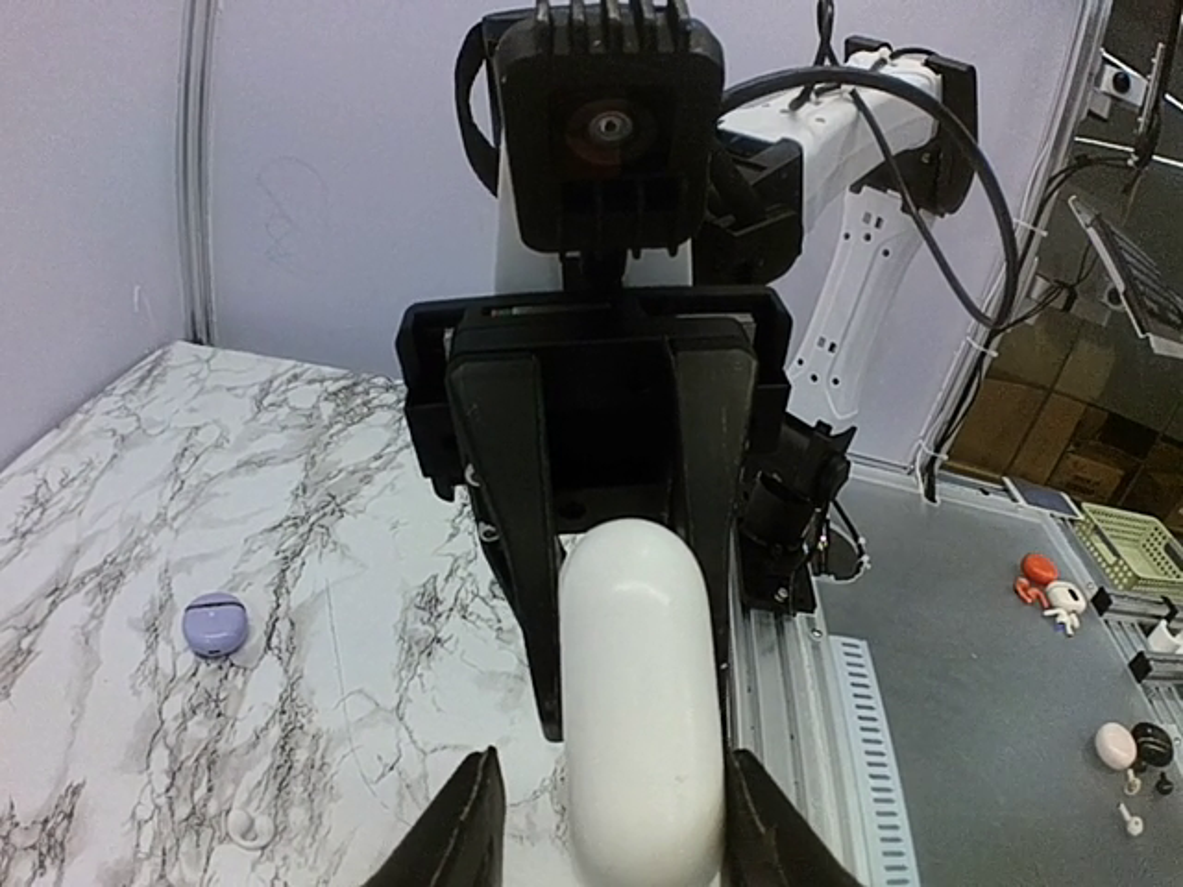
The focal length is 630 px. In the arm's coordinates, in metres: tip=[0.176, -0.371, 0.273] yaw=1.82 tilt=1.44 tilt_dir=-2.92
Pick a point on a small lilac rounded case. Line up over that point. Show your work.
Small lilac rounded case: pixel (215, 618)
Going straight down, the gripper lands at: (608, 781)
Error right in the image ≈ -0.227 m
Error up in the image ≈ 0.199 m
Image right, in the arm's axes = (cos(yaw), sin(yaw)) = (cos(1.82), sin(1.82)) = (-0.247, 0.969)
Image up, in the arm's axes = (-sin(yaw), cos(yaw)) = (-0.969, -0.247)
Move = error right · image right + error up · image up = -0.227 · (-0.247, 0.969) + 0.199 · (-0.969, -0.247) = (-0.137, -0.269) m
Goal = tip + move = (0.176, -0.371) + (-0.137, -0.269) = (0.039, -0.640) m
Length of the move = √((-0.137)² + (-0.269)²) = 0.302 m
Lined up already (within 0.02 m)? 0.302 ≥ 0.02, so no
